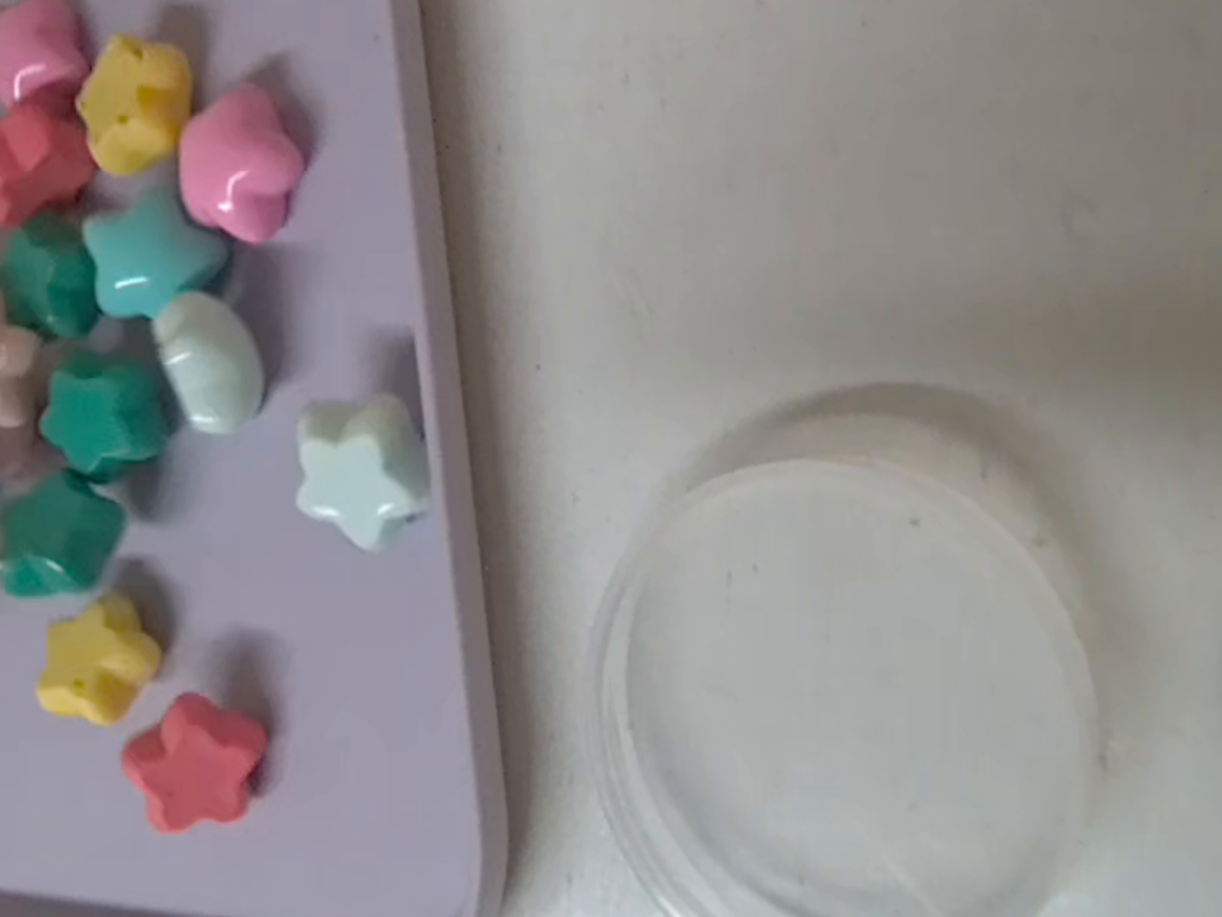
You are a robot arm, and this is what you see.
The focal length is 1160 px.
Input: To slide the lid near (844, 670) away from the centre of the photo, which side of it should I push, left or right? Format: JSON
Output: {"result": "left"}
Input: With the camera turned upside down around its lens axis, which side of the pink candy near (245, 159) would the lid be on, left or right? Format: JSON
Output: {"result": "left"}
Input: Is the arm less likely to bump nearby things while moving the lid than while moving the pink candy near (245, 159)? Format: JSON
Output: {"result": "no"}
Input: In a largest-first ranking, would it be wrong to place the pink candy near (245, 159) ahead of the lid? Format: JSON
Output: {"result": "yes"}
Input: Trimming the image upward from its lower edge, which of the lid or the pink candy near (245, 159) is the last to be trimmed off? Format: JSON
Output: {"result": "the pink candy"}
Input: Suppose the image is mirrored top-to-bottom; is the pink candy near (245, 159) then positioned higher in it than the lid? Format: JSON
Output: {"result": "no"}
